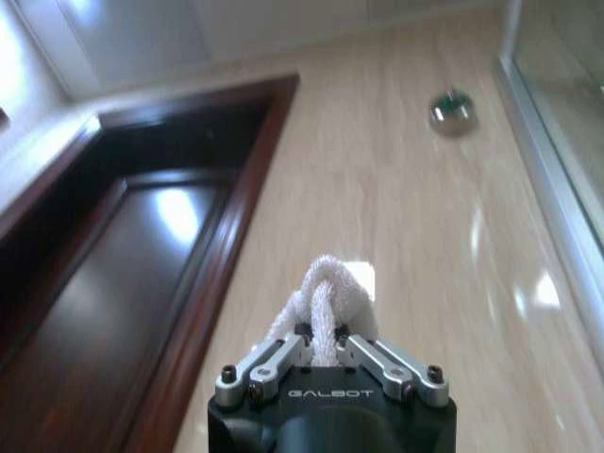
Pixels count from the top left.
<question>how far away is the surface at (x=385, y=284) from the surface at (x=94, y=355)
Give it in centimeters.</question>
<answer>roughly 65.8 cm</answer>
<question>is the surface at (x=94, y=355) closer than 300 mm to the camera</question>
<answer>no</answer>
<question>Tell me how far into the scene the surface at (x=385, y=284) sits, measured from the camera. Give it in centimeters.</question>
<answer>roughly 48.5 cm</answer>
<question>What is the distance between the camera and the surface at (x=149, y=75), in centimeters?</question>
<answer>roughly 131.7 cm</answer>
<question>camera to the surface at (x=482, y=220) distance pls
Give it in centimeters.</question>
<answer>roughly 50.5 cm</answer>
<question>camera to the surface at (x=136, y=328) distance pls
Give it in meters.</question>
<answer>roughly 0.701 m</answer>
